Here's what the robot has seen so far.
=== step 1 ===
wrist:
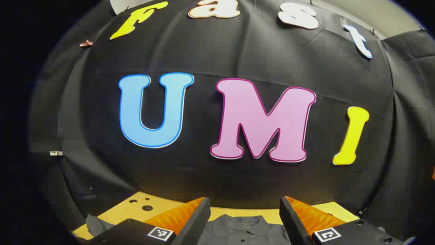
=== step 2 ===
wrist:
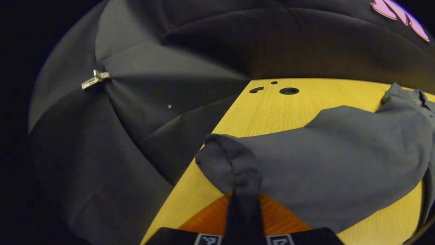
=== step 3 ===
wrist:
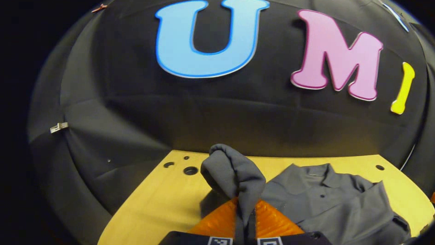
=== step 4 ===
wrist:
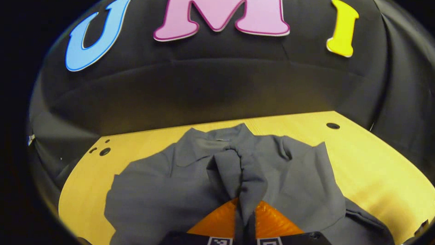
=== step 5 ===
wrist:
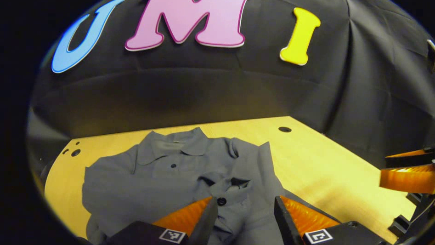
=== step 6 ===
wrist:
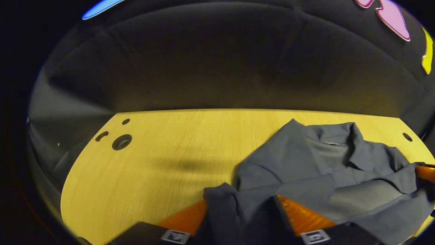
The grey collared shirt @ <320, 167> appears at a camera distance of 17.6 centimetres.
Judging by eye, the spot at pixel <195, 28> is 19.0 centimetres from the camera.
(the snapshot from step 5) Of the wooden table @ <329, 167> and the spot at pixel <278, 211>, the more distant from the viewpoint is the wooden table @ <329, 167>.
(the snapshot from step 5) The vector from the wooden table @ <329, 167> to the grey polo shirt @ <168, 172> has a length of 41.3 centimetres.
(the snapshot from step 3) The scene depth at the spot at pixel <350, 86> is 31.7 centimetres.
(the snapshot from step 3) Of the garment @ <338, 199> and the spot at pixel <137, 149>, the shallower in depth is the garment @ <338, 199>.
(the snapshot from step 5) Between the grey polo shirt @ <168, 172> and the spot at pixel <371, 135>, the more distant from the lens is the spot at pixel <371, 135>.
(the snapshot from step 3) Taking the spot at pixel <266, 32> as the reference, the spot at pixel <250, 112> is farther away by 13.1 centimetres.
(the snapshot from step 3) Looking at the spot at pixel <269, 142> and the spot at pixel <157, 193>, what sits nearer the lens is the spot at pixel <157, 193>.
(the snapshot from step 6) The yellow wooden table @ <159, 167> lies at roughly 21.3 centimetres from the camera.
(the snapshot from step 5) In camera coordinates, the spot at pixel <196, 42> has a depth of 37.7 centimetres.
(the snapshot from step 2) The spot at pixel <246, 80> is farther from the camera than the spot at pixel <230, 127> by 23.2 centimetres.
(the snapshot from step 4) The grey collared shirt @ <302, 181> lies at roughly 21.3 centimetres from the camera.
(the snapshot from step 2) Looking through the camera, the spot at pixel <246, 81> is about 52.8 centimetres away.
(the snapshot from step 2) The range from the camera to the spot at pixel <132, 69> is 42.2 centimetres.
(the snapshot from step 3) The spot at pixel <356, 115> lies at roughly 36.2 centimetres from the camera.
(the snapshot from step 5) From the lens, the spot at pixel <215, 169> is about 33.6 centimetres away.
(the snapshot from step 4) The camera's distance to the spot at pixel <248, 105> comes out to 48.4 centimetres.
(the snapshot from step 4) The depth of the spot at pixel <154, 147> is 42.3 centimetres.
